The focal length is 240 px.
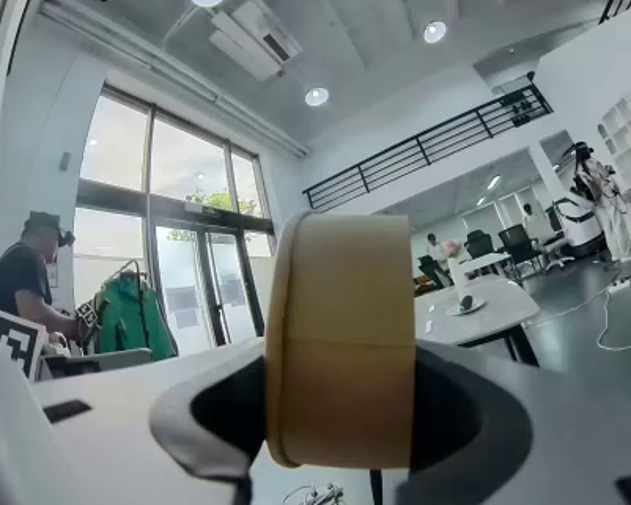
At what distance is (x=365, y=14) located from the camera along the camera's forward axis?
11.232 ft

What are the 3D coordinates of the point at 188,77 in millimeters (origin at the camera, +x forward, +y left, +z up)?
(2960, 2091, 2678)

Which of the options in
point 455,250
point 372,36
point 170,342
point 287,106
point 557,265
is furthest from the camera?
point 287,106

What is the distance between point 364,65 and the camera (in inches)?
184.13

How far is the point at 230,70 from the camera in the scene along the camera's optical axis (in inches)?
151.78

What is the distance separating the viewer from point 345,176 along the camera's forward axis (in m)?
5.283

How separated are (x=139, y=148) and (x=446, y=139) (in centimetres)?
544.3

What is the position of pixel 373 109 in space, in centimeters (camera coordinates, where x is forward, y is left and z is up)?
(485.8, -133.5, 335.9)

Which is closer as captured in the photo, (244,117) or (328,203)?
(244,117)

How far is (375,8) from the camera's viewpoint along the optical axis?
3285 millimetres

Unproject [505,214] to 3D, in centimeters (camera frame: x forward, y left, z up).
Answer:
(623.6, -614.3, 109.2)

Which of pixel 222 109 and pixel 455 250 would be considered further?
pixel 222 109

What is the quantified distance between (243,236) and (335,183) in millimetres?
2622

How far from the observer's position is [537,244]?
9.112 feet

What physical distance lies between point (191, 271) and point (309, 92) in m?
3.917

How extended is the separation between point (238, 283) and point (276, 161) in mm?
2977

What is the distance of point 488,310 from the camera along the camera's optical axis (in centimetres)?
67.3

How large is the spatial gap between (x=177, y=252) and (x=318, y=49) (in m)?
4.797

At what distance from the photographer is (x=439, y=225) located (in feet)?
24.175

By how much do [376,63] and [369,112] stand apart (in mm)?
1412

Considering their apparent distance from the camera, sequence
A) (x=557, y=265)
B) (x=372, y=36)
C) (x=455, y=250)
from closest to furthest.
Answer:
1. (x=455, y=250)
2. (x=557, y=265)
3. (x=372, y=36)

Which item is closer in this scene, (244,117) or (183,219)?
(183,219)

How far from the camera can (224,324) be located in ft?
10.372
